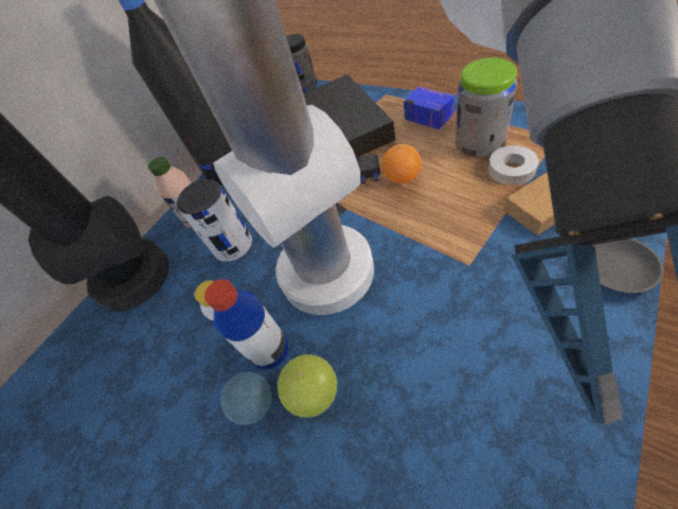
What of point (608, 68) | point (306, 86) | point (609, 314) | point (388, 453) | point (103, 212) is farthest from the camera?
point (306, 86)

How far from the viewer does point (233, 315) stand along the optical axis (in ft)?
1.29

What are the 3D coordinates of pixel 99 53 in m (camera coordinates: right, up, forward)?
(-0.373, 0.312, 0.592)

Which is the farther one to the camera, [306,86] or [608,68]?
[306,86]

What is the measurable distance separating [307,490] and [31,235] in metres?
0.47

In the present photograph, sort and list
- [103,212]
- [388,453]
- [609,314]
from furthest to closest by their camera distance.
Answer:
[103,212] > [609,314] > [388,453]

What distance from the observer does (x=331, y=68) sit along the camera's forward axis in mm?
2369

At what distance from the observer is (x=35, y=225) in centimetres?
46.6

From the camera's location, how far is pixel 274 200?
0.35 m

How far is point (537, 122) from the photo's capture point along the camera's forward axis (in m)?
0.19

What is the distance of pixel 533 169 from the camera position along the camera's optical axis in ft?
1.86

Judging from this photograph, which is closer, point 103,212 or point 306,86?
point 103,212

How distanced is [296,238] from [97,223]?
280 millimetres

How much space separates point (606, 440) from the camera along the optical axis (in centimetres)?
37.2

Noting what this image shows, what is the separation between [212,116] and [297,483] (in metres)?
0.55

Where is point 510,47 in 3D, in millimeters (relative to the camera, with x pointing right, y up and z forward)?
(98, 119, 218)

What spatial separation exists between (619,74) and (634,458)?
0.37 meters

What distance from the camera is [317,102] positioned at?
749mm

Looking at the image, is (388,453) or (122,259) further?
(122,259)

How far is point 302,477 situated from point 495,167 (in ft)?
1.64

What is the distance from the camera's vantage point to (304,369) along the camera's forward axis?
16.20 inches

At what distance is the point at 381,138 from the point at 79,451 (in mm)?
638

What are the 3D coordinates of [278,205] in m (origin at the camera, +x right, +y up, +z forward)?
(-0.057, 0.046, 0.354)
